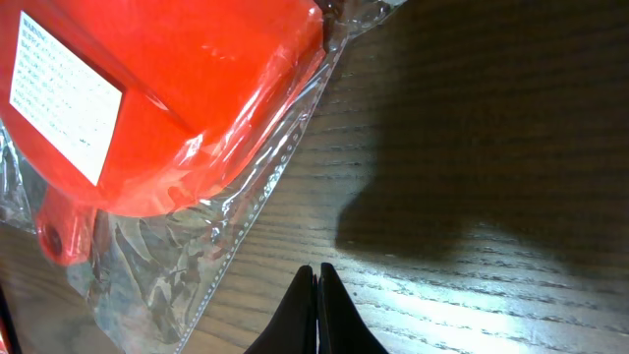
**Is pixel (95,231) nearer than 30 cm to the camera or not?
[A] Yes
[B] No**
[A]

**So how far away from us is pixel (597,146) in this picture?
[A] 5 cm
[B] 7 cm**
[B]

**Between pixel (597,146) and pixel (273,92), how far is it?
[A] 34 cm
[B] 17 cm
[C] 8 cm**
[C]

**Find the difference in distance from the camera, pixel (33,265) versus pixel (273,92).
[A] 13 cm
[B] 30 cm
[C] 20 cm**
[A]

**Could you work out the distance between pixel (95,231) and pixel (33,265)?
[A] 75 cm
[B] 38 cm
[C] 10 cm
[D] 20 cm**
[C]

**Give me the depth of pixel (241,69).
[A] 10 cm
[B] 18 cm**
[A]

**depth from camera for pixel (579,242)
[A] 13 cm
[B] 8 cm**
[B]

